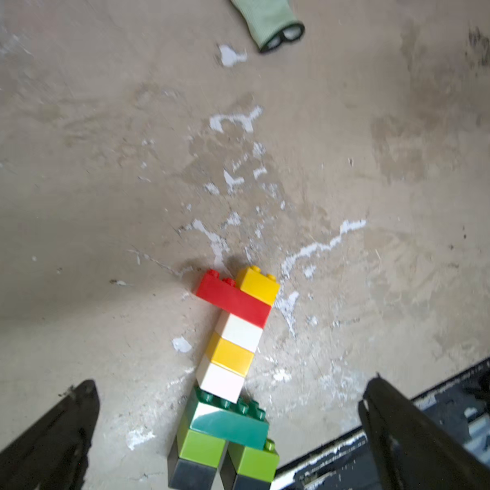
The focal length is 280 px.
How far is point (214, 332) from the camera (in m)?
0.239
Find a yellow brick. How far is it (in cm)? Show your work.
Pixel: (259, 286)
Endpoints: (239, 273), (276, 293)
Span in the image = sqrt((276 - 239)^2 + (293 - 273)^2) = 42 px
True span: about 3.6 cm
Distance from the camera = focal length * true span / span in the image = 280 * 3.6 / 42 = 24.0 cm
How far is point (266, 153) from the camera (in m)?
0.285
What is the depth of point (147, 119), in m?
0.257
